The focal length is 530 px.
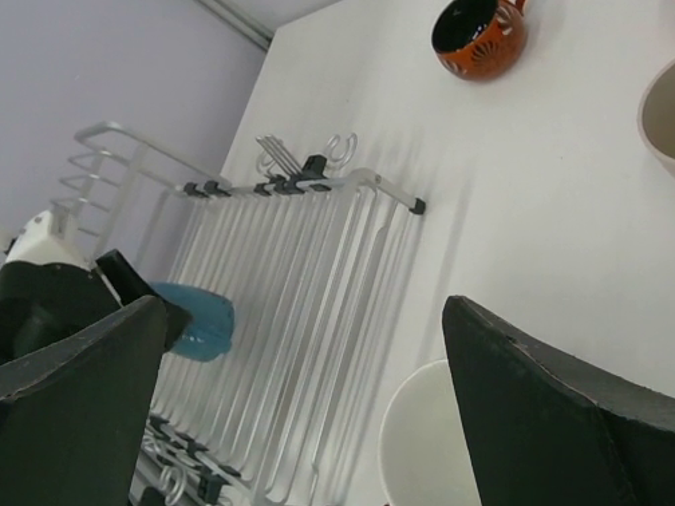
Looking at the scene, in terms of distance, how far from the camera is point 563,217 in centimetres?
41.7

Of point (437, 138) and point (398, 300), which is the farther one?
point (437, 138)

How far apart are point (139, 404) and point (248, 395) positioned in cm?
50.1

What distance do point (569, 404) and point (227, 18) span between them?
3.139ft

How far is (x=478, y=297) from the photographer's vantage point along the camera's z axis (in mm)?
444

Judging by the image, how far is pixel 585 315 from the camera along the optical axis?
14.90 inches

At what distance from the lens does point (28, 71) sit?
71.5 centimetres

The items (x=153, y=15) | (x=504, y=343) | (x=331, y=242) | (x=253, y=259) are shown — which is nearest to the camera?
(x=504, y=343)

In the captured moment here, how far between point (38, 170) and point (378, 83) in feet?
1.64

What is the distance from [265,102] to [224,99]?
4.57 inches

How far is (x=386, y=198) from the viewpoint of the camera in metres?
0.56

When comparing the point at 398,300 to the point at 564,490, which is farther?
the point at 398,300

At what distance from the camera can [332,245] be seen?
1.915 ft

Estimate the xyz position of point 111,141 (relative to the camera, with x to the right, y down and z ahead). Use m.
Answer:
(-0.341, -0.169, 0.772)

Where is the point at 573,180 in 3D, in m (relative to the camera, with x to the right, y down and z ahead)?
(0.188, -0.058, 0.421)

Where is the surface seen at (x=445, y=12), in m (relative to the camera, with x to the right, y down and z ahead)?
(0.106, -0.238, 0.513)

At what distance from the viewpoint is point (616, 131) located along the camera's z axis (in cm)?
41.0

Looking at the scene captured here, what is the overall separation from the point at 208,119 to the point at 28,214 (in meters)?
0.33

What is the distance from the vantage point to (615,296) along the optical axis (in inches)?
14.51

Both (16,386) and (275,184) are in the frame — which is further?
(275,184)

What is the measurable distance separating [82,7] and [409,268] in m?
0.64

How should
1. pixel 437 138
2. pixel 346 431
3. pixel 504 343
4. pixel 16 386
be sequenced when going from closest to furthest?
pixel 16 386 < pixel 504 343 < pixel 346 431 < pixel 437 138

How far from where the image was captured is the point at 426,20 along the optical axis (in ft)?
2.06
